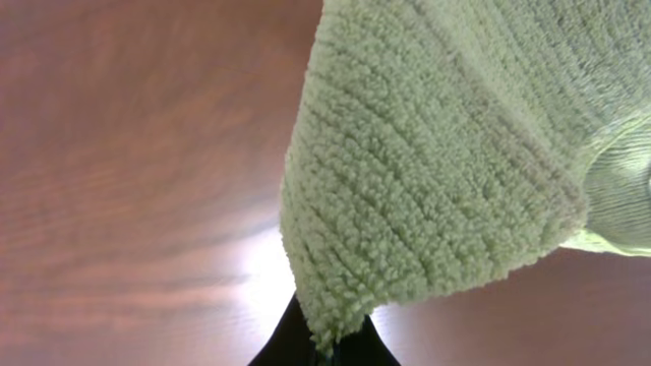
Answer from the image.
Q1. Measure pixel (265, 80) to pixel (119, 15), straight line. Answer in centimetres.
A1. 8.8

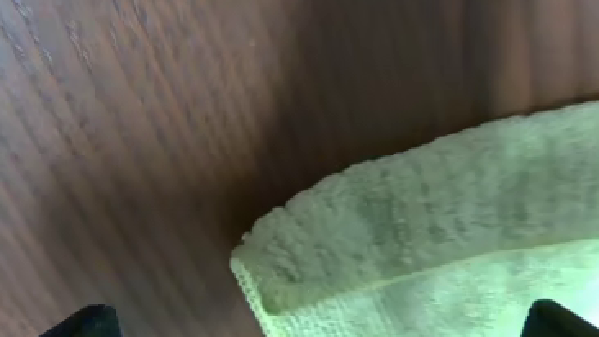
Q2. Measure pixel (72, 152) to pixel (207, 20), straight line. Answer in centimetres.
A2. 3.6

